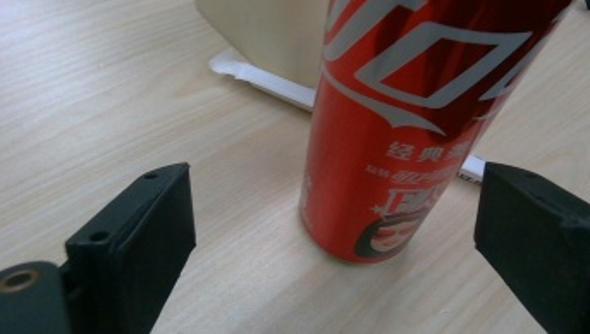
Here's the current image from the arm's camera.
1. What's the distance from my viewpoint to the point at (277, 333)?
15.2 centimetres
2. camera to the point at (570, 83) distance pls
26.6 centimetres
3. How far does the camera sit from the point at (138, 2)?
29.1 centimetres
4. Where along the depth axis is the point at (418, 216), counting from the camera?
13.8 centimetres
